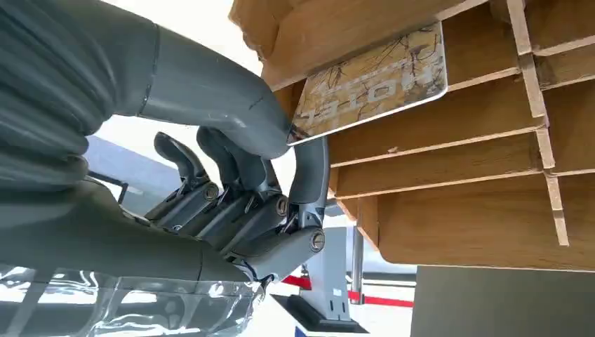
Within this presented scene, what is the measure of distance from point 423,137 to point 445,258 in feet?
0.272

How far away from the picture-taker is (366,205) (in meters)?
0.200

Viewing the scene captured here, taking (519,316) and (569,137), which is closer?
(569,137)

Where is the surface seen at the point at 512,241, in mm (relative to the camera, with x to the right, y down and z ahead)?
(112, 37, 157)

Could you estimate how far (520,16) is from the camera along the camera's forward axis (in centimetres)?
8.8

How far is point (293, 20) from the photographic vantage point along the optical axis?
15.2 cm

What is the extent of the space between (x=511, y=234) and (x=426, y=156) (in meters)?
0.063

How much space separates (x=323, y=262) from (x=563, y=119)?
4.769 feet

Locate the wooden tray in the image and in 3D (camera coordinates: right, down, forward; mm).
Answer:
(477, 176), at (80, 3, 134)

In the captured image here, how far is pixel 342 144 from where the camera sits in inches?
6.33

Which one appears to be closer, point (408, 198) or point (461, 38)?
point (461, 38)

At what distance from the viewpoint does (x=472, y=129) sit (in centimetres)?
12.1

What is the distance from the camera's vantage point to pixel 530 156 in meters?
0.125

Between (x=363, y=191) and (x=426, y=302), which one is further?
(x=426, y=302)

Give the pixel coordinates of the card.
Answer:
[372, 80]

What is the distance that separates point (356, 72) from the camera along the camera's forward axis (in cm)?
10.9

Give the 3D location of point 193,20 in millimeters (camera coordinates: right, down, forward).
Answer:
(-73, -105, 210)

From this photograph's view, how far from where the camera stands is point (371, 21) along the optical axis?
113 millimetres

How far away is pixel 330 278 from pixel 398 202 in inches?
55.15
